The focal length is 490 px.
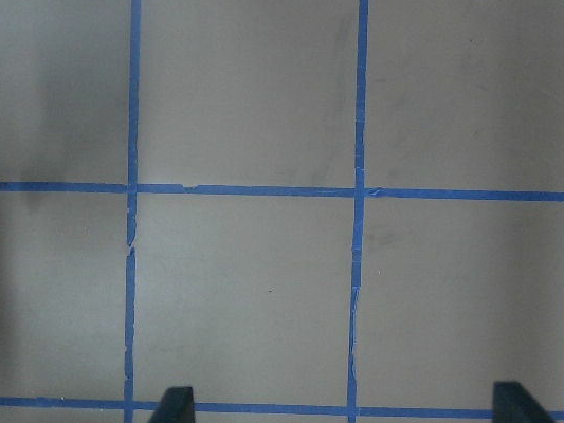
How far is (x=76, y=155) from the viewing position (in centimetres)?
54.1

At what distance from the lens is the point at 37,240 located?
0.544 metres

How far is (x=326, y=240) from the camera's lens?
0.528 metres

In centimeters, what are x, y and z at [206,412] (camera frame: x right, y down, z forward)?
(-8.2, 22.1, 53.6)

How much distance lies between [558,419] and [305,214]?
356 mm

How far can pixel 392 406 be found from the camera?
1.726 ft

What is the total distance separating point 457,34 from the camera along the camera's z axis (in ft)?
1.700

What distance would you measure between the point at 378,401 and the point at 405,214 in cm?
20.6

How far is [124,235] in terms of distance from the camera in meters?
0.539

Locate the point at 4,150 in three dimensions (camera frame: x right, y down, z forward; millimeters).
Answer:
(-300, -66, 544)

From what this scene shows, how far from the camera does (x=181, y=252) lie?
53.6 cm

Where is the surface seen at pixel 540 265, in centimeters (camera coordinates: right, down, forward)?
(27.9, 5.9, 51.7)

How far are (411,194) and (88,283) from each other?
36.3cm

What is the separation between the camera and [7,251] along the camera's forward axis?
0.545 m

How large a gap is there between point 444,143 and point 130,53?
1.151 ft

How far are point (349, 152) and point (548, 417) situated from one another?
0.423 meters

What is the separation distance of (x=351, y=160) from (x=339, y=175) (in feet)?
0.069

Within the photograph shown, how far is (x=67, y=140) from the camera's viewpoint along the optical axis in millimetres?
541
